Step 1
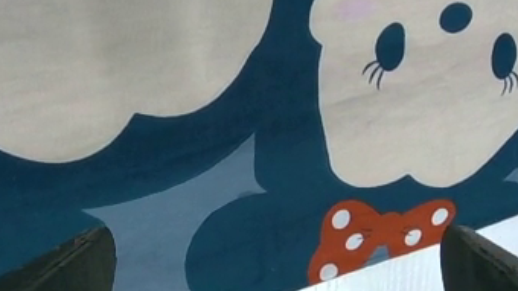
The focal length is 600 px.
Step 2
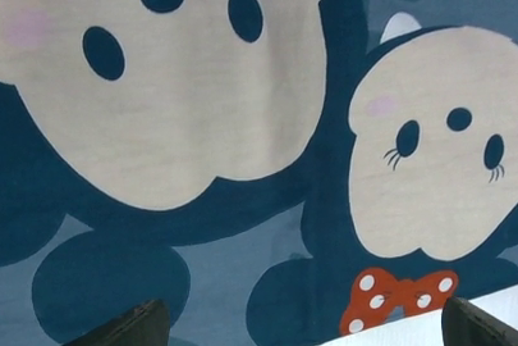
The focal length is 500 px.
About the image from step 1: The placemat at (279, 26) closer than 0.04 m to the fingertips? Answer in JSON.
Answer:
{"result": false}
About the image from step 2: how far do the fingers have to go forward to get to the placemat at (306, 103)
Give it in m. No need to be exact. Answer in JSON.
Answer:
{"result_m": 0.11}
